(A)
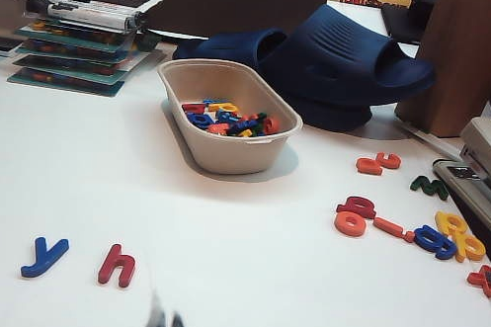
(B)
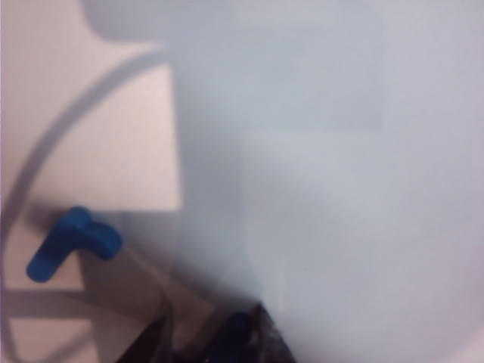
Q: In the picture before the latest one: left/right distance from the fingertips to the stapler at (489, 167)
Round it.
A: 0.25 m to the right
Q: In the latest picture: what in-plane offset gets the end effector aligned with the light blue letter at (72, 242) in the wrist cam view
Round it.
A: 0.03 m to the left, then 0.02 m up
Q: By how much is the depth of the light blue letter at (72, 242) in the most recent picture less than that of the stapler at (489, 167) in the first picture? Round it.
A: 0.31 m
